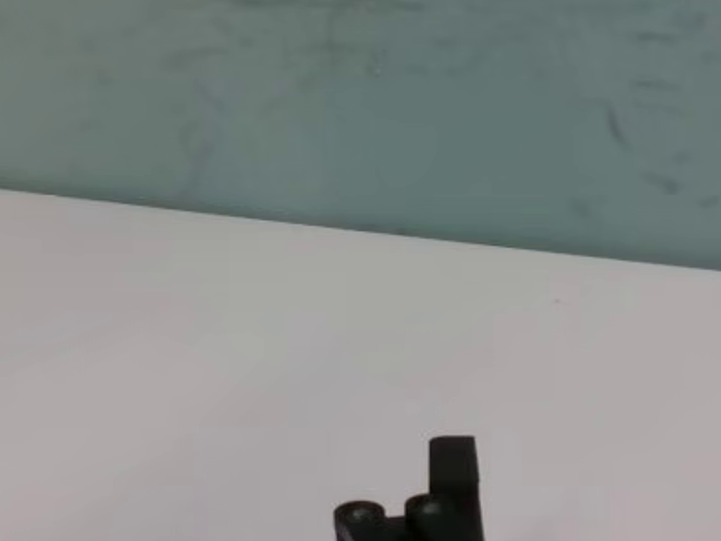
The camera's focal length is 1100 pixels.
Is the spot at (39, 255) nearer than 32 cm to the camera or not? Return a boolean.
False
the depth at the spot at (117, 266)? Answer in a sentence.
From the lens, the spot at (117, 266) is about 56.8 cm away.
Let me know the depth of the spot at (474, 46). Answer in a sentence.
In this image, the depth of the spot at (474, 46) is roughly 38.4 cm.
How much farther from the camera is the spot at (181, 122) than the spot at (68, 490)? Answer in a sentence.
Along the optical axis, the spot at (181, 122) is offset behind the spot at (68, 490) by 19.1 cm.
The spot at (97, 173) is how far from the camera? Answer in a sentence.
In camera coordinates, the spot at (97, 173) has a depth of 62.0 cm.
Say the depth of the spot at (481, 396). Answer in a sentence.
Measured from the camera, the spot at (481, 396) is 33.2 cm away.
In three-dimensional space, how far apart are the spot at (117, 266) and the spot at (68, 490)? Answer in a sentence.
The estimated distance from the spot at (68, 490) to the spot at (117, 266) is 23.4 cm.
